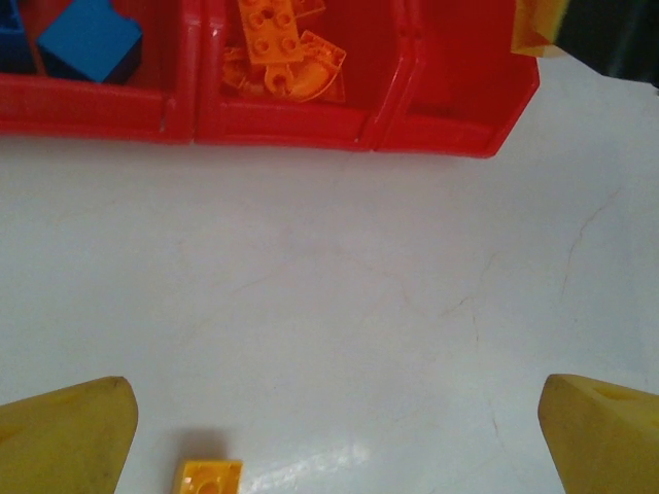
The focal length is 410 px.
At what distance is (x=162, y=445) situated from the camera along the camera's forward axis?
8.81 inches

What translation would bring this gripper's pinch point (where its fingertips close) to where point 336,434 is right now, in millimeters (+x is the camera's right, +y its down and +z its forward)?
(3, 93, 180)

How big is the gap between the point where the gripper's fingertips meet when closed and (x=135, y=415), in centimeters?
4.9

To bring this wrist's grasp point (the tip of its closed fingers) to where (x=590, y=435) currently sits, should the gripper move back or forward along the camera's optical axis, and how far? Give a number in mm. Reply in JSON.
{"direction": "back", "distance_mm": 17}

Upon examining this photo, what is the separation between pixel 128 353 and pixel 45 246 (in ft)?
0.23

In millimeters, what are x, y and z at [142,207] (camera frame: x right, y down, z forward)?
(-109, -23, 234)

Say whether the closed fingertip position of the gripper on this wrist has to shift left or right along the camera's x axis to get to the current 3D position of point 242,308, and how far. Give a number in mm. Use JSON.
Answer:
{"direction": "left", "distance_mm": 56}

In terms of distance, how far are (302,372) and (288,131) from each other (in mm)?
154

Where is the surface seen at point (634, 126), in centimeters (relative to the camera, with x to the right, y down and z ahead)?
(39.0, -15.4, 51.3)

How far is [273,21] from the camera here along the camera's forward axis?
0.767ft

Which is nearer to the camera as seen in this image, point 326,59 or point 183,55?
point 183,55

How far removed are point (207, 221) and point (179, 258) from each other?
0.03m

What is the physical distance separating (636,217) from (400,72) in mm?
420

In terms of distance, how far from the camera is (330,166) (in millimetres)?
295

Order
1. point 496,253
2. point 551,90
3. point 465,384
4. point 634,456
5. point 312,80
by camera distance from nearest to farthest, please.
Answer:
point 634,456 < point 312,80 < point 465,384 < point 496,253 < point 551,90

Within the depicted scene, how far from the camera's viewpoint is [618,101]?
0.50 metres

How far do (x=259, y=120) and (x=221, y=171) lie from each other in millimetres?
47

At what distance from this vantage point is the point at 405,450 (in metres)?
0.30

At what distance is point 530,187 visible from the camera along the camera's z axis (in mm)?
400

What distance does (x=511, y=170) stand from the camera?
1.279ft

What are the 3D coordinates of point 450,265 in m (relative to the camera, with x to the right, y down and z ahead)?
(0.101, 0.016, 0.339)

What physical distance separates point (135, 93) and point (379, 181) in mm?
180

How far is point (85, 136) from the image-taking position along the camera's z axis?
0.647ft

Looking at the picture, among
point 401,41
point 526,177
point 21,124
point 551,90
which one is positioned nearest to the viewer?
point 21,124

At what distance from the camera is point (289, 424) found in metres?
0.26

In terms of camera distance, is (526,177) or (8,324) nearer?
(8,324)

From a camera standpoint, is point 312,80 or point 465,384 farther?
point 465,384
